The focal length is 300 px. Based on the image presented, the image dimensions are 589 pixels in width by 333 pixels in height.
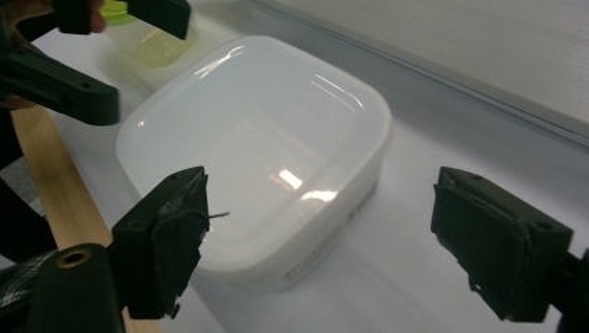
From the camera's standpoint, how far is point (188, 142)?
0.155 metres

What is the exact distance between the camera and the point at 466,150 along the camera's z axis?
0.616ft

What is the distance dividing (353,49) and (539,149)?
15.2 centimetres

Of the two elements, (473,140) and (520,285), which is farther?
(473,140)

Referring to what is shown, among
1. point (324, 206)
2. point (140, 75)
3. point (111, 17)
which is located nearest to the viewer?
point (324, 206)

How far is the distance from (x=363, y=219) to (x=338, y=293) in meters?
0.044

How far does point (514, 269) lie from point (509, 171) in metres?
0.135

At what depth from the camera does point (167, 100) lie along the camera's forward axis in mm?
170

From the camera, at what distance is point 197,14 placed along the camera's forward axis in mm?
339

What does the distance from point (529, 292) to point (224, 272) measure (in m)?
0.094

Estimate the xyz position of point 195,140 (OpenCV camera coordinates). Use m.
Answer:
(-0.051, -0.013, 0.155)

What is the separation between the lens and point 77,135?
270mm

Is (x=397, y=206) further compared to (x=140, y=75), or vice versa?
(x=140, y=75)

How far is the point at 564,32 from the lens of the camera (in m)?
0.200

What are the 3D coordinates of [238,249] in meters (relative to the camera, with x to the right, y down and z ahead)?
(-0.022, 0.032, 0.117)

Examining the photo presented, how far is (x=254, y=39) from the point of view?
182mm

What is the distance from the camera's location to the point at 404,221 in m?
0.173
